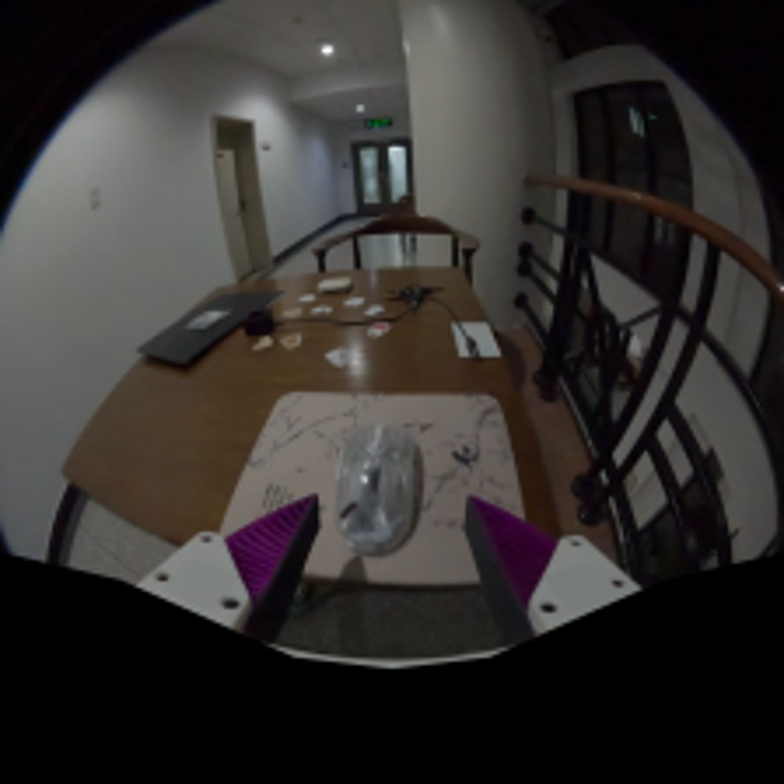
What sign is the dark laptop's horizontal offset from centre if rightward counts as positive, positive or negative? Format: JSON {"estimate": "negative"}
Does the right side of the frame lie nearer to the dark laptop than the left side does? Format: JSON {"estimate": "no"}
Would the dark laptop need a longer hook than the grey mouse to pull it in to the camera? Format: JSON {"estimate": "yes"}
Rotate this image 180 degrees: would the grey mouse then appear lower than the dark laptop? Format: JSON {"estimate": "no"}
